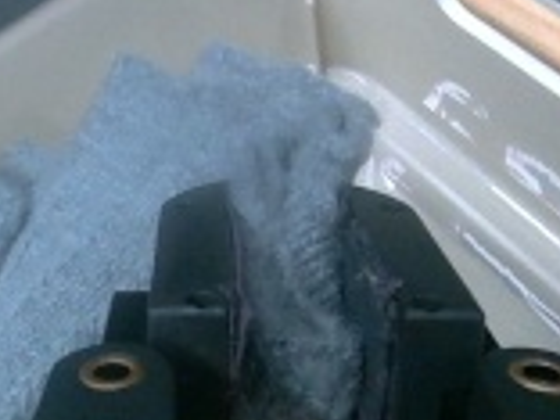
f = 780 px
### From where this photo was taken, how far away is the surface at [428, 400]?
Approximately 8.1 cm.

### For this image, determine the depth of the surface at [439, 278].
That's 8.4 cm.

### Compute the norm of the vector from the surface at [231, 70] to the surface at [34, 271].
That's roughly 4.7 cm.

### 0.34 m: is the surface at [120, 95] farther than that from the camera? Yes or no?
No

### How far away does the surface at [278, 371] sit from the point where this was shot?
Estimated at 9.1 cm.

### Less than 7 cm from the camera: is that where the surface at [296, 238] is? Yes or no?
No

